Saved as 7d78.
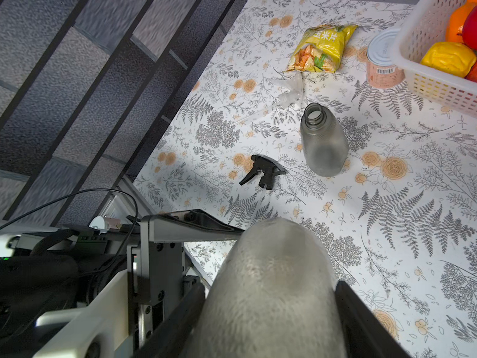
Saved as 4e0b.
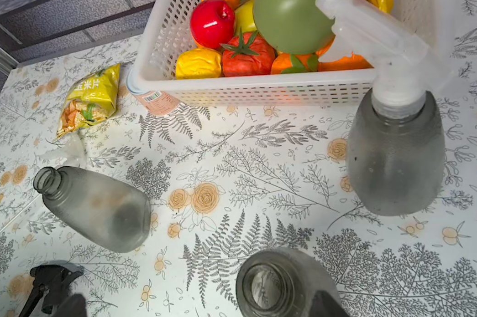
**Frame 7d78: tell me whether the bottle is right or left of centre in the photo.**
right

